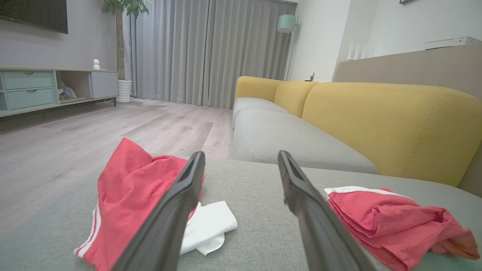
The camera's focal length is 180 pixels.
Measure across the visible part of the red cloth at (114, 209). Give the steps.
Real size ≈ 16.5 cm
Endpoints: (82, 258), (150, 156)
Size in the image = √((150 − 82)² + (258 − 156)²) = 123 px
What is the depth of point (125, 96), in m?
2.986
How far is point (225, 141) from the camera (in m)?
1.839
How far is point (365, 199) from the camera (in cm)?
30.8
